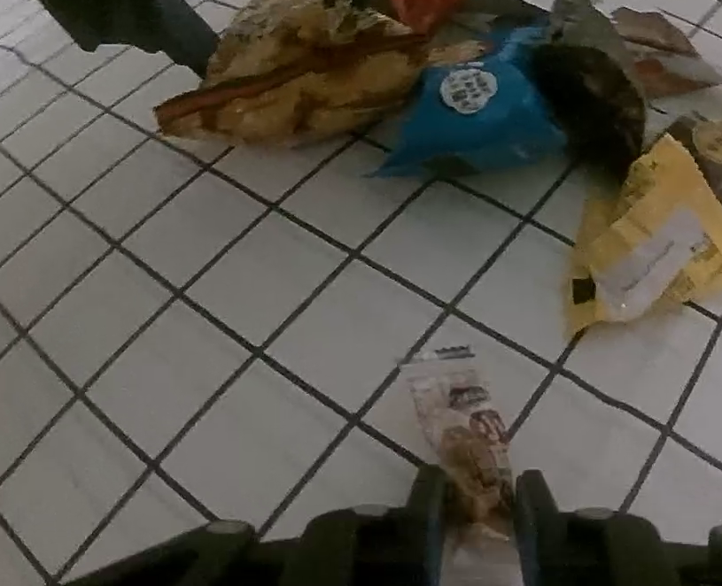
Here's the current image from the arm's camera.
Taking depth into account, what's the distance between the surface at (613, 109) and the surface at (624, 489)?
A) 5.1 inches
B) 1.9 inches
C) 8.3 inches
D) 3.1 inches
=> A
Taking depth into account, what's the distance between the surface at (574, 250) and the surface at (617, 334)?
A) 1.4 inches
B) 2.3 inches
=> A
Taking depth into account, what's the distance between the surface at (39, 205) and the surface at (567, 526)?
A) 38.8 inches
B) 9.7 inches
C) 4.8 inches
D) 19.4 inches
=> B
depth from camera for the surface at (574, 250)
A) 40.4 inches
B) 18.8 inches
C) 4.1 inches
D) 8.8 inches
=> D
